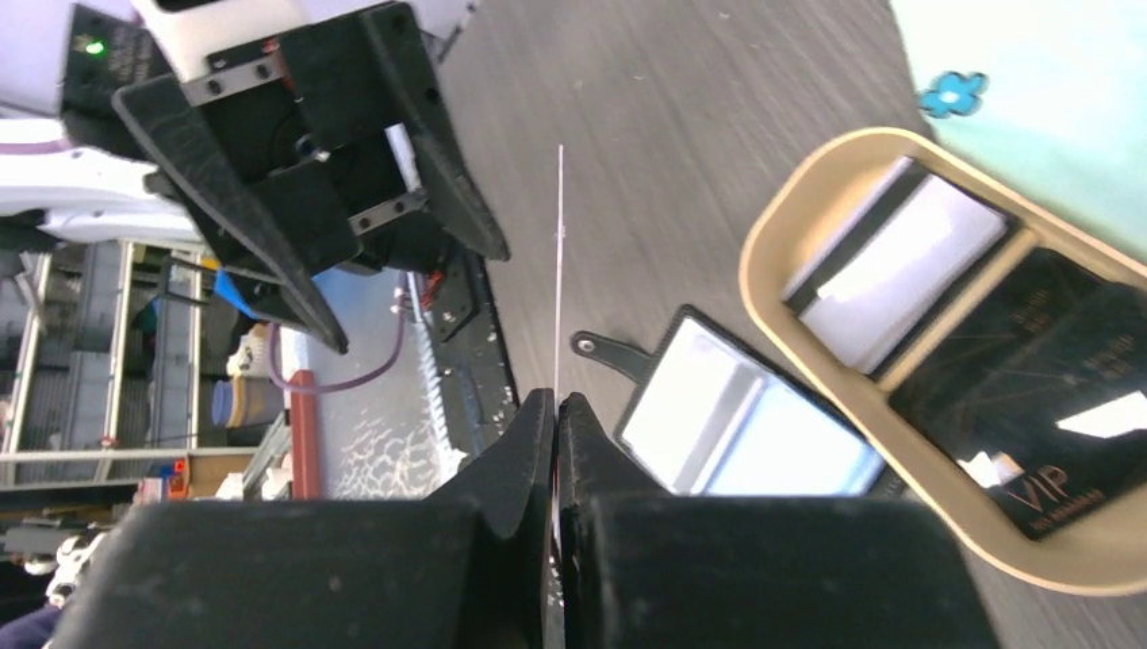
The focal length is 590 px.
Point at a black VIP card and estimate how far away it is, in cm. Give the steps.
Position in the image: (1048, 284)
Edge pixels: (970, 313), (1009, 356)
Size in the image = sqrt((1009 - 970)**2 + (356 - 313)**2) = 58 px
Real size ~ 2.2 cm
Distance from the camera = focal length * real size / size in the image = 590 * 2.2 / 58 = 22.4 cm
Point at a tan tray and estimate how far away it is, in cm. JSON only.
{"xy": [1089, 560], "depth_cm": 19.4}
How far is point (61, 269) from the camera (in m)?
3.495
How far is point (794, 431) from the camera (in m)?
0.294
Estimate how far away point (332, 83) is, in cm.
25.3
